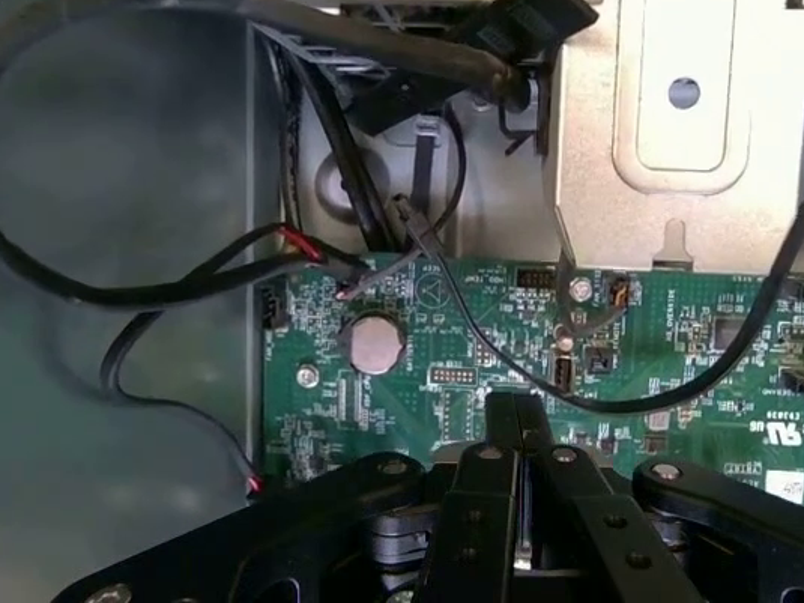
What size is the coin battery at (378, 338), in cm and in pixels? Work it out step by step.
Real size ≈ 2.2 cm
Endpoints: (347, 359), (400, 324)
Size in pixels = √((400 − 347)² + (359 − 324)²) = 64 px
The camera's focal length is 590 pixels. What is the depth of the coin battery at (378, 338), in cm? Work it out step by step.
Distance = focal length × real size ÷ size in pixels = 590 × 2.2 ÷ 64 = 20.3 cm
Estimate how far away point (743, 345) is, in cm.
18.9
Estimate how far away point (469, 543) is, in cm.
7.8
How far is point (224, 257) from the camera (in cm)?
14.4
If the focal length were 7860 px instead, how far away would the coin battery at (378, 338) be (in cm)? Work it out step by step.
Distance = focal length × real size ÷ size in pixels = 7860 × 2.2 ÷ 64 = 270.2 cm
